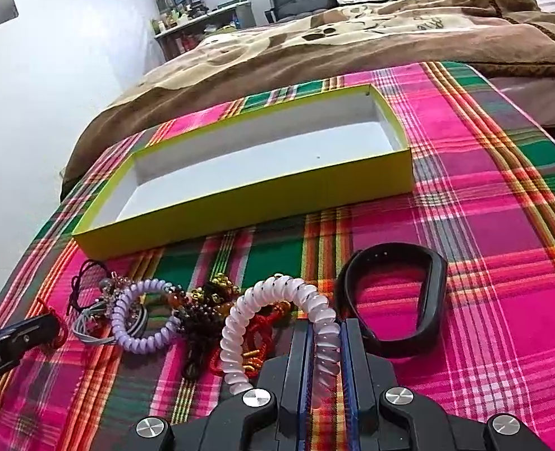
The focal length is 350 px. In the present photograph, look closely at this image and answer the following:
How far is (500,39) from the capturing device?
25.56 inches

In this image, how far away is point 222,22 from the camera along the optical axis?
2.47 meters

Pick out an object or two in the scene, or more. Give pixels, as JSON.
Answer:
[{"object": "white coil bracelet", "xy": [270, 310]}]

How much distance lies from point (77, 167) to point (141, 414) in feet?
3.12

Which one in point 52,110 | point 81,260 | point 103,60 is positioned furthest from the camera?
point 103,60

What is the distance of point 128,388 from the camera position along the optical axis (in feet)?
0.56

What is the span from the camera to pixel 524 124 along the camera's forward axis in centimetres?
24.4

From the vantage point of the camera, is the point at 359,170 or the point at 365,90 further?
the point at 365,90

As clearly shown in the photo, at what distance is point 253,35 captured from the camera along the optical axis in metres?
1.43

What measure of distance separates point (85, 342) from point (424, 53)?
83.8cm

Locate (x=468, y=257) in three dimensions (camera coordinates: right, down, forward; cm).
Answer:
(10.3, 1.7, 16.6)

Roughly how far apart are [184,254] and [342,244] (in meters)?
0.12

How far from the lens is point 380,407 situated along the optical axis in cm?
6.9

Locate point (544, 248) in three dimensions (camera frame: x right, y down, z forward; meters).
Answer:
(0.147, 0.011, 0.149)

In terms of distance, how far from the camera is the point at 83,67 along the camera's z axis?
1.71m

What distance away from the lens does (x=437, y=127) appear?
0.918 ft

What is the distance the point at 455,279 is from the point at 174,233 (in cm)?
19.5
